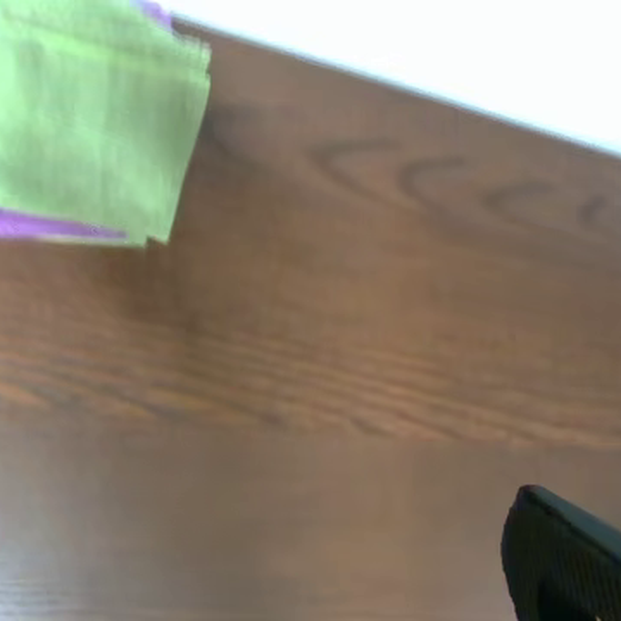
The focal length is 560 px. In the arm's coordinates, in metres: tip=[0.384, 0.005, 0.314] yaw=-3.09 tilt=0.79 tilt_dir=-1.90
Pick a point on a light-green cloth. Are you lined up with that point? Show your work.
Light-green cloth: pixel (61, 100)
Going straight down, the gripper lands at: (78, 472)
Error right in the image ≈ -0.036 m
Error up in the image ≈ 0.209 m
Image right, in the arm's axes = (cos(yaw), sin(yaw)) = (cos(-3.09), sin(-3.09)) = (-0.999, -0.052)
Image up, in the arm's axes = (-sin(yaw), cos(yaw)) = (0.052, -0.999)
Move = error right × image right + error up × image up = -0.036 × (-0.999, -0.052) + 0.209 × (0.052, -0.999) = (0.047, -0.207) m
Goal = tip + move = (0.384, 0.005) + (0.047, -0.207) = (0.431, -0.202) m
Length of the move = √(0.047² + (-0.207)²) = 0.212 m
Lined up (within 0.02 m)? 0.212 ≥ 0.02, so no
